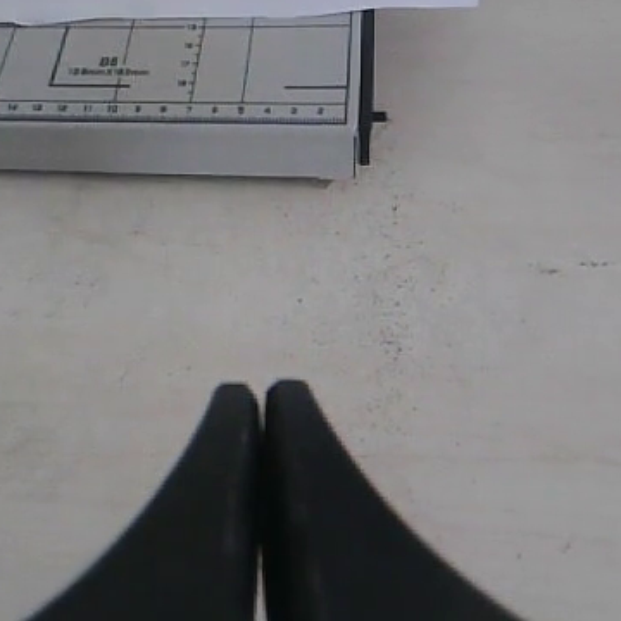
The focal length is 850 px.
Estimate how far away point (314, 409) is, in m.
0.105
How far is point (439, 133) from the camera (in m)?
0.353
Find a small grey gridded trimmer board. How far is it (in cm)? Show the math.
Pixel: (235, 97)
Edges: (140, 19), (140, 173)
Size in pixels = 173 − 19 = 154 px
True size ≈ 6.4 cm
Distance = focal length × true size / size in pixels = 850 × 6.4 / 154 = 35.3 cm
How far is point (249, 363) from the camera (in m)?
0.307
